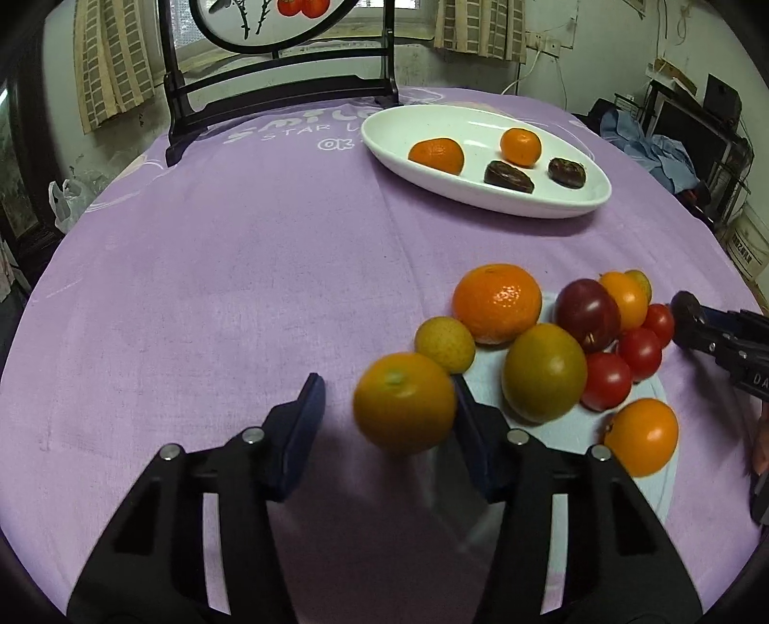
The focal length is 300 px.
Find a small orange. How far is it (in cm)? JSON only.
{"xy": [405, 402], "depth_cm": 8.8}
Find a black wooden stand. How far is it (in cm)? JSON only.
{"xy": [284, 91], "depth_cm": 34.7}
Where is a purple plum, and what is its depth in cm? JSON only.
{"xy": [588, 314], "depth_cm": 11.5}
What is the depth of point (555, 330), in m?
0.107
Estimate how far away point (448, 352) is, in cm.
11.6
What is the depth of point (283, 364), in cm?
12.9
